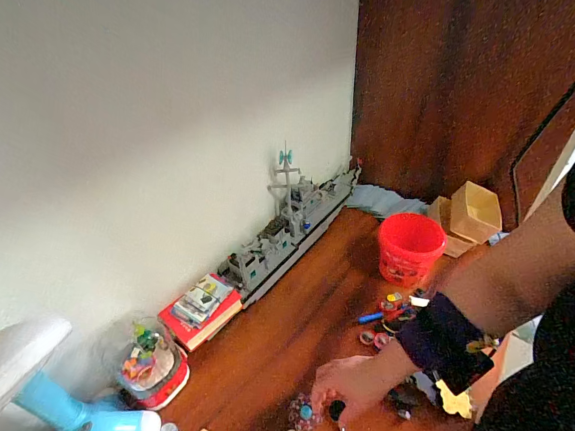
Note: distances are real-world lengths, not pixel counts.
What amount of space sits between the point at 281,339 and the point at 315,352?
0.244ft

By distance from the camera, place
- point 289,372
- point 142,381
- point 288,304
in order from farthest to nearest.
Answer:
point 288,304
point 289,372
point 142,381

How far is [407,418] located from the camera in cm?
50.0

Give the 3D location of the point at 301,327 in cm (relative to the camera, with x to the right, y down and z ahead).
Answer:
(2.9, 23.6, 64.6)

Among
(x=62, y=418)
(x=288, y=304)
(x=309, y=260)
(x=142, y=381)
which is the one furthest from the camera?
(x=309, y=260)

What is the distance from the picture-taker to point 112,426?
0.475m

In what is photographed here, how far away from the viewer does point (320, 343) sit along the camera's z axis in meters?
0.609

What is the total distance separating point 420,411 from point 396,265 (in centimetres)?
26.0

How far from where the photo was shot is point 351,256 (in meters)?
0.796

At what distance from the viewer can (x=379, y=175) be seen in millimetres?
970

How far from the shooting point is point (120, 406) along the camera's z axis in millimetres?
536

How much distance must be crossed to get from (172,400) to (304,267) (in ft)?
1.244

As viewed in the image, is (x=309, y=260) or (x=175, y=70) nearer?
(x=175, y=70)

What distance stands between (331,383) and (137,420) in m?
0.324

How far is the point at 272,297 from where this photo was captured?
2.252 ft

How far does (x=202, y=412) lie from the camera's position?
53.1 centimetres

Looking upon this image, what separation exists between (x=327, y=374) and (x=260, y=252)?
28.3cm

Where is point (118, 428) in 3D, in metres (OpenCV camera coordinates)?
(-0.264, 0.333, 0.479)

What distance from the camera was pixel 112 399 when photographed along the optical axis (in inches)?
21.23

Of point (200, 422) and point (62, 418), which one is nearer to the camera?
point (62, 418)

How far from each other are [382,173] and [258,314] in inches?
23.25

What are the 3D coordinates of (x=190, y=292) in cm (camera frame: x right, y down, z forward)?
(-18.9, 15.1, 59.9)

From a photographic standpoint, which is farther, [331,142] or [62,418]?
[331,142]
